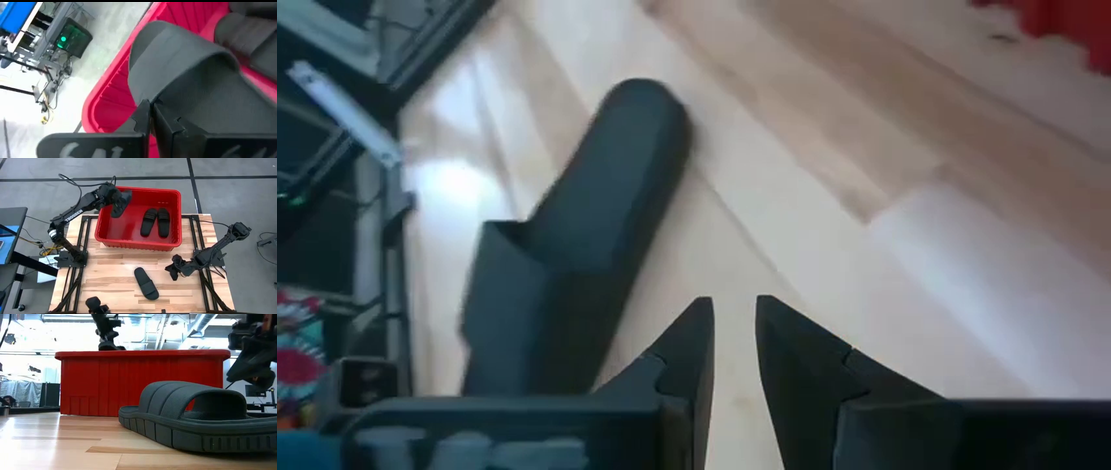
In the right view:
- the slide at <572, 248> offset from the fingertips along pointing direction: 135 mm
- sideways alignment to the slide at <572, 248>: Left 83 mm
